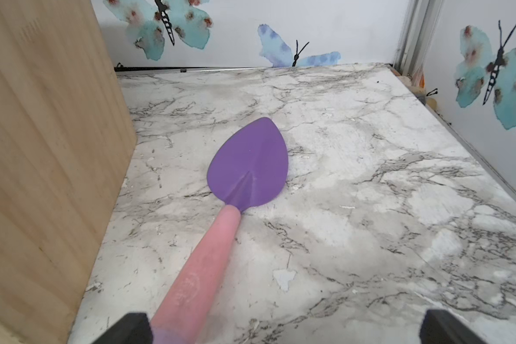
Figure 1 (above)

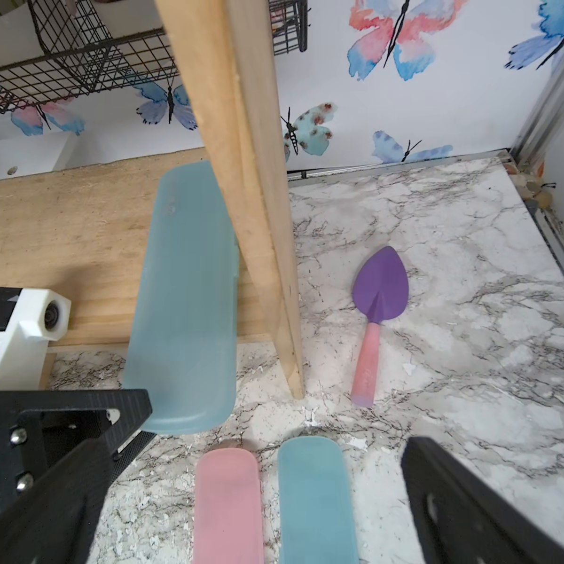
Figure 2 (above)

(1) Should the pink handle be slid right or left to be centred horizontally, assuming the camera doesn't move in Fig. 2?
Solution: left
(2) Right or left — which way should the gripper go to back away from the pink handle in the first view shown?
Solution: right
